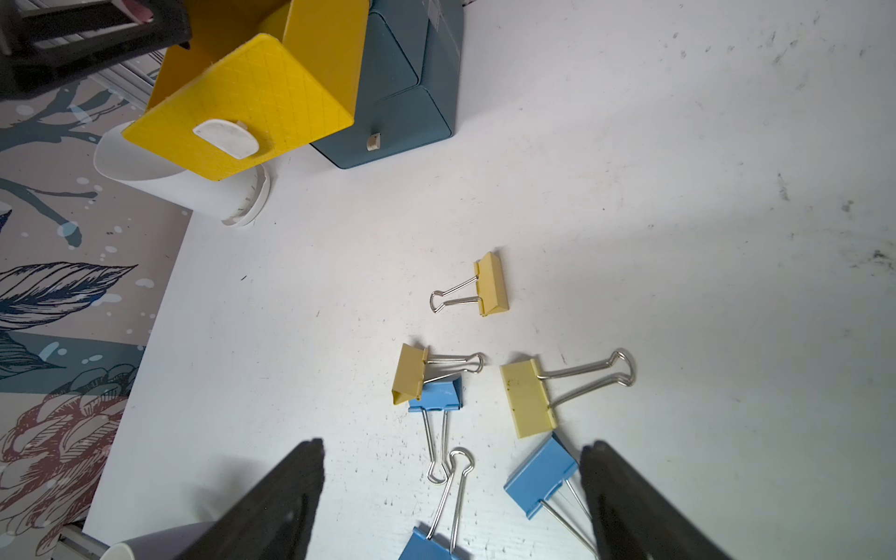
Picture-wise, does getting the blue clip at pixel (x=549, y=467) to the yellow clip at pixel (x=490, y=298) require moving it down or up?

up

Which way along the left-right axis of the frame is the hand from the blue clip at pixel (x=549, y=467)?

left

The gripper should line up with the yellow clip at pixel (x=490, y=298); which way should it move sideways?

right

